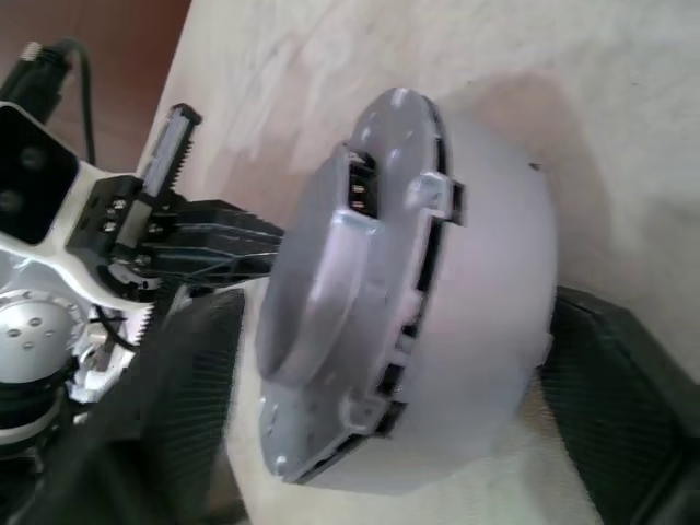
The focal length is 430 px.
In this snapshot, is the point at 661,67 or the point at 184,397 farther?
the point at 661,67

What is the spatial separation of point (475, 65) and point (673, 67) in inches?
2.42

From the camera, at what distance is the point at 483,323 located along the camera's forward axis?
7.3 cm

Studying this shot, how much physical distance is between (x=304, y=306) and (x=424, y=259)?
3.1 centimetres

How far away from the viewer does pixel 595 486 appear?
2.82 inches

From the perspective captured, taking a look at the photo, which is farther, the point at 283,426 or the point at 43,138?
the point at 43,138

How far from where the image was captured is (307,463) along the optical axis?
83 millimetres

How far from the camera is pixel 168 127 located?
0.617 feet

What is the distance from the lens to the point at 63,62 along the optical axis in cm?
17.5

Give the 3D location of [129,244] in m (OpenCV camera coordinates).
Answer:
(-0.087, -0.007, 0.174)

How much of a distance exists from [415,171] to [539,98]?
64 millimetres

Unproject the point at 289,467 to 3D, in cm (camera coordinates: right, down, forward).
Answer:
(-1.2, 4.3, 9.1)

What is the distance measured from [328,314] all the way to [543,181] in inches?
1.96

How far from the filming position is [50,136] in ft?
0.535

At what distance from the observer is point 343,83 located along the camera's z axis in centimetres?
21.5

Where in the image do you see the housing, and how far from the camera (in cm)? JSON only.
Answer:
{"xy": [416, 329], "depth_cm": 7.1}

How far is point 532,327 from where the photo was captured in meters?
0.076

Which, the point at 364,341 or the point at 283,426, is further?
the point at 283,426
